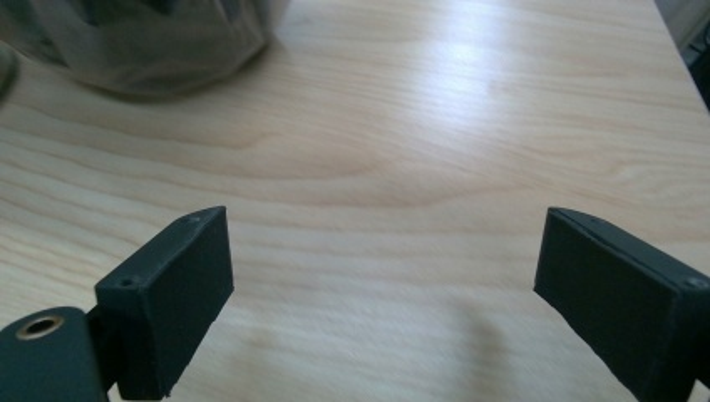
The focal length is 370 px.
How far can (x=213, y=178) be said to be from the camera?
146mm

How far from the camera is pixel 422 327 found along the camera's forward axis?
0.378ft

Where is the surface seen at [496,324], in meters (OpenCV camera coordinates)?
(0.046, 0.040, 0.117)

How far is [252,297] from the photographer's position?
0.390ft

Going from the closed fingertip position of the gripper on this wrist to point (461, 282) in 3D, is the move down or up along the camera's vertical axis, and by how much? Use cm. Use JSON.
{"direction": "down", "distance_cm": 2.1}

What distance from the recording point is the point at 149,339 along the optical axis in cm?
6.0

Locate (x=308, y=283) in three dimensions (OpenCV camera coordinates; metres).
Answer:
(-0.015, 0.028, 0.122)

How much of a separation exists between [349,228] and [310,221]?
1.5 centimetres

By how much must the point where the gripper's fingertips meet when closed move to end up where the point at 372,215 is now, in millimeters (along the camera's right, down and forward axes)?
(-2, -1, 26)

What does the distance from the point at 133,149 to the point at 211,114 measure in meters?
0.036

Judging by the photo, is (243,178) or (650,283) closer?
(650,283)

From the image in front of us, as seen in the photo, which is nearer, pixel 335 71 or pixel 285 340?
pixel 285 340

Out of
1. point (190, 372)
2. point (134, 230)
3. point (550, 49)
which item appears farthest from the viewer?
point (550, 49)

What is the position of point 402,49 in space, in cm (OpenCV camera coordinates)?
(2.7, -8.4, 20.3)

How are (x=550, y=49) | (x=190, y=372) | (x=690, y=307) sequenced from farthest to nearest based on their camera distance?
(x=550, y=49) > (x=190, y=372) > (x=690, y=307)

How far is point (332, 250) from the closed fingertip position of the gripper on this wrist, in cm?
2.6

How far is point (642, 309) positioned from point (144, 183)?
0.158 meters

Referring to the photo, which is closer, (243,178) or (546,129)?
(243,178)

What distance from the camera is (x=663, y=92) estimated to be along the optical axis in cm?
18.8

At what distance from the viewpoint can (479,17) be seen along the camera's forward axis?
8.90 inches

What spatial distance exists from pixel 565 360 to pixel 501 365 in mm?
20

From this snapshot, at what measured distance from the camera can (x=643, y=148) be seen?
0.165 metres

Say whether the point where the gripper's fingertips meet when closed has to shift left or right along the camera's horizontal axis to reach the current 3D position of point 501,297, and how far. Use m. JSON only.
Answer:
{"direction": "right", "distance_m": 0.041}

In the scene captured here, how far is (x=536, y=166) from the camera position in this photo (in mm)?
156

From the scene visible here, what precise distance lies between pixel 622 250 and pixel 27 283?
168 millimetres

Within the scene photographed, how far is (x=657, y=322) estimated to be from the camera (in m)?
0.062

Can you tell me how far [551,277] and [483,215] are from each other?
2.11 inches
